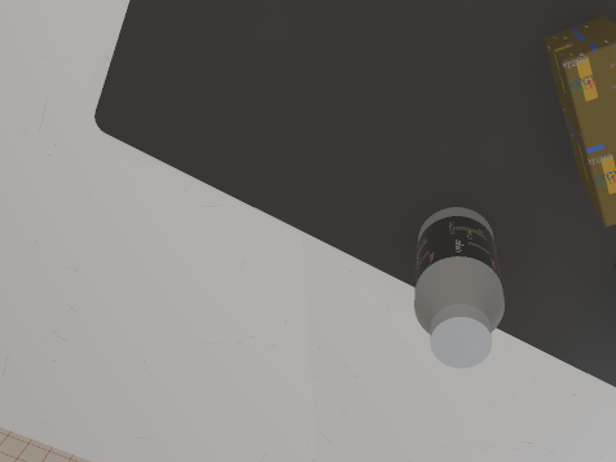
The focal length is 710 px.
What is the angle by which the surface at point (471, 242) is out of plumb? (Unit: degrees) About 0 degrees.
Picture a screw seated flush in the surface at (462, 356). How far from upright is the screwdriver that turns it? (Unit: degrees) About 0 degrees.
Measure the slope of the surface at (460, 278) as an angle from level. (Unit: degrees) About 66 degrees.
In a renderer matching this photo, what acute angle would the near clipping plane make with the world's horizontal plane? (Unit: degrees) About 25 degrees.
